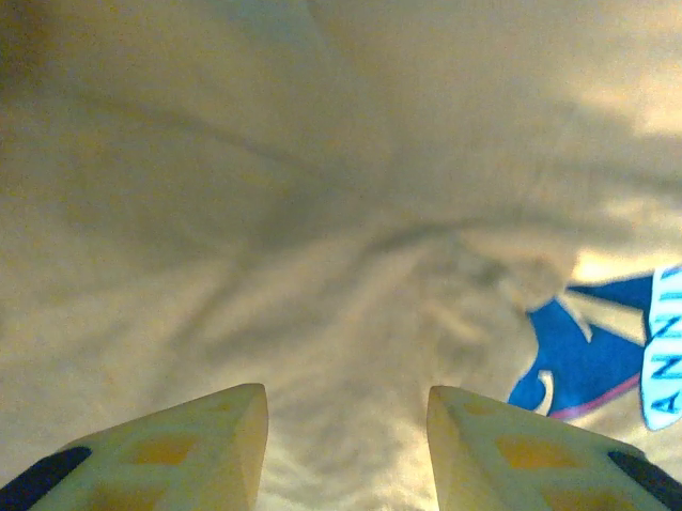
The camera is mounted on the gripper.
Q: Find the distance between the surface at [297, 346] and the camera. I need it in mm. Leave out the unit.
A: 153
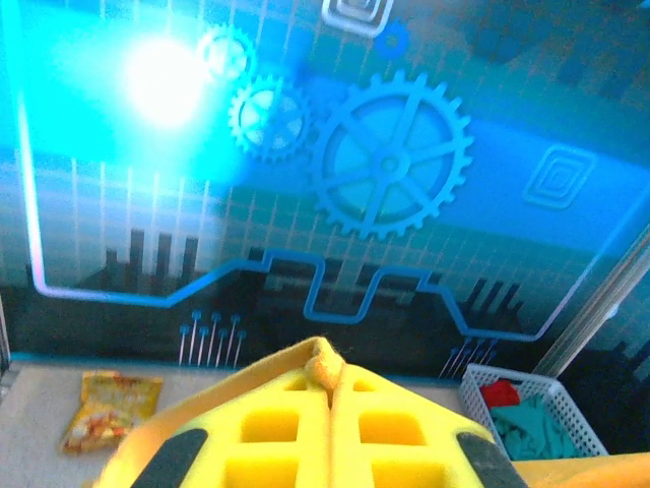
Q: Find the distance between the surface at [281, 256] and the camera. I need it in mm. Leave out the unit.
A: 715
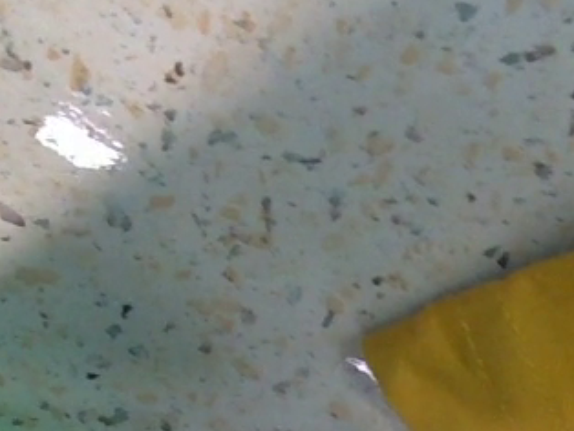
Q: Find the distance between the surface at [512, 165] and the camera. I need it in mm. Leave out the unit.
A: 96
